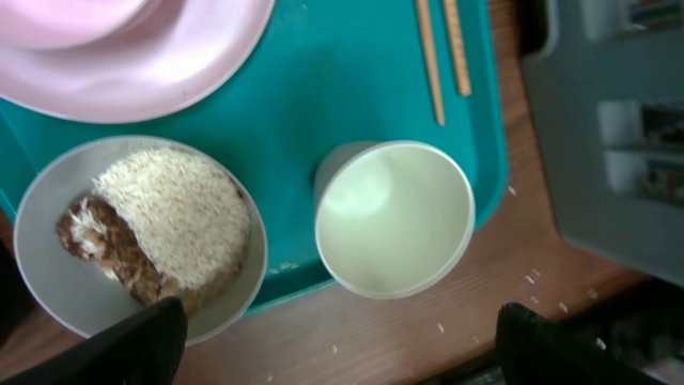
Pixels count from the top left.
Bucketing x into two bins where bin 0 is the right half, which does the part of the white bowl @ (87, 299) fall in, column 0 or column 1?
column 1
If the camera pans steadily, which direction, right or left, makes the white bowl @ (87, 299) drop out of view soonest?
right
